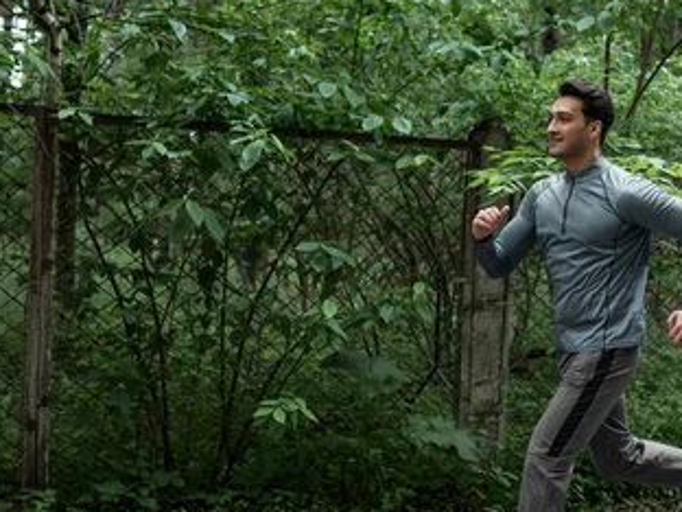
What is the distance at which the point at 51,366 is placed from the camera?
568 centimetres

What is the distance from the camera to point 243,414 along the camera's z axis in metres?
5.92

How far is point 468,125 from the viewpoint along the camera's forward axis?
621cm

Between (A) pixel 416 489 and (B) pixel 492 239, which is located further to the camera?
(A) pixel 416 489

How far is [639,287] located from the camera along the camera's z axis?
4.54 metres

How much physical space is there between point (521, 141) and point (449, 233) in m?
0.70

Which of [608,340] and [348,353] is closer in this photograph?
[608,340]

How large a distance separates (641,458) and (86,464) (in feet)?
8.98

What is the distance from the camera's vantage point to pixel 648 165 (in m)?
5.23

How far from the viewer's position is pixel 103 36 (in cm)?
583

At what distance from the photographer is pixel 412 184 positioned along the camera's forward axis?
6.07 metres

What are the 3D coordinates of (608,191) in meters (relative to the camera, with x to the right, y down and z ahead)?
(1.07, -0.26, 4.52)

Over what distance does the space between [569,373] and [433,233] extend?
1750mm

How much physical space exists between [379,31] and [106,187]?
1.63 metres

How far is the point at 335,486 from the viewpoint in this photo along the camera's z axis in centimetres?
592

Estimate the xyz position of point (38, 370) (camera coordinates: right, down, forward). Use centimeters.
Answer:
(-145, 55, 564)

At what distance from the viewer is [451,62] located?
6207 millimetres

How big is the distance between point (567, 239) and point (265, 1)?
2237mm

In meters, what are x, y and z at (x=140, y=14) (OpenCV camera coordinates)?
(-0.97, -1.17, 5.67)

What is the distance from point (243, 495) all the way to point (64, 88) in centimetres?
227
